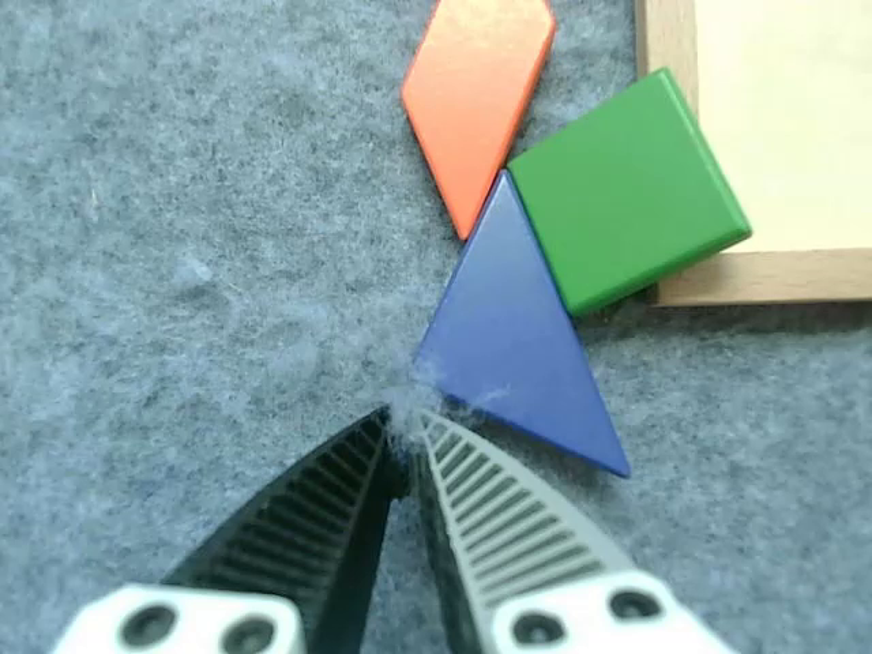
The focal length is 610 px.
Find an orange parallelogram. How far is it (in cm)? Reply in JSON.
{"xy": [476, 96], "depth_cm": 12.6}
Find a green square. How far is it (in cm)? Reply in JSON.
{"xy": [628, 190], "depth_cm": 11.5}
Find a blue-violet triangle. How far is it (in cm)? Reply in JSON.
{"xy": [515, 339], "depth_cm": 12.0}
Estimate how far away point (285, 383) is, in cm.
13.5
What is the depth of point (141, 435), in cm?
13.6
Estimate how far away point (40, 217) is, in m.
0.142
